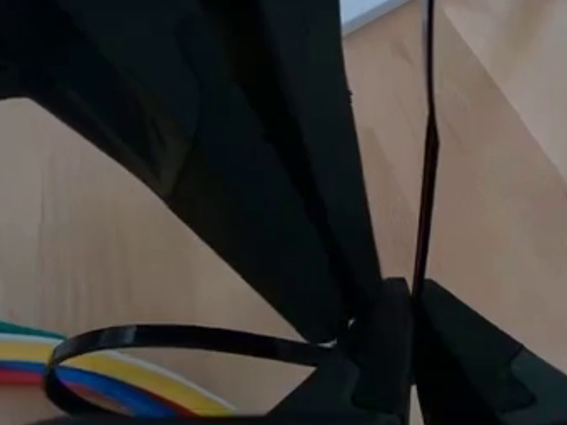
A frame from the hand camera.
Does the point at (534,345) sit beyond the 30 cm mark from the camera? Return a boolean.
false
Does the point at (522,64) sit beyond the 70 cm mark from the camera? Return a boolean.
false
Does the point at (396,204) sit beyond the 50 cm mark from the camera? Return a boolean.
false
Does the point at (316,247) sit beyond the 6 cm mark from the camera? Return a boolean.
true
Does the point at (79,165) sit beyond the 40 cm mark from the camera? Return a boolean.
false
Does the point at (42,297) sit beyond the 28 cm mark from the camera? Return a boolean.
false
